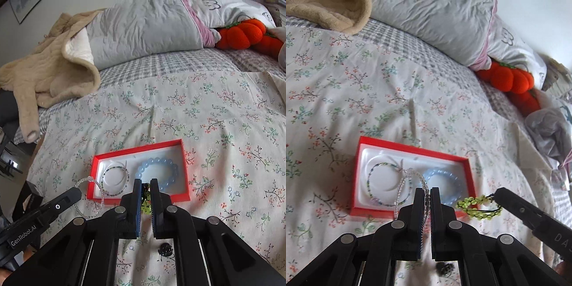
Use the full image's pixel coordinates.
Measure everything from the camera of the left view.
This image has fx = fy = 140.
Looking through the camera, the beige garment seen at x=47, y=72 is about 69.5 centimetres away.
Seen from the camera, the red box seen at x=179, y=143 lies at a depth of 22.3 centimetres.
Taking depth into account, the red box seen at x=179, y=143 and the beige garment seen at x=47, y=72 are 102.6 centimetres apart.
Point x=148, y=133 sits 32.7 centimetres from the camera.
